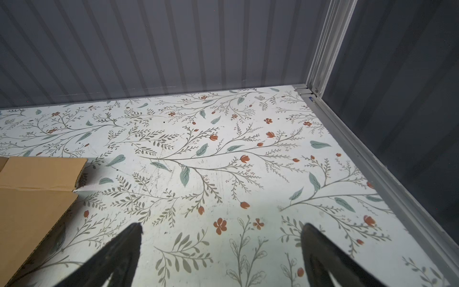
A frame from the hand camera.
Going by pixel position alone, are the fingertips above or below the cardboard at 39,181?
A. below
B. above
A
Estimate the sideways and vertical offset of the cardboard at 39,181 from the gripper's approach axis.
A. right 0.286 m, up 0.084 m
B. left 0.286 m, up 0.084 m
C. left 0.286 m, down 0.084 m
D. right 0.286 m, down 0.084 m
C
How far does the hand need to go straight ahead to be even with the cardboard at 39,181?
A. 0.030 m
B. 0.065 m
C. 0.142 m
C
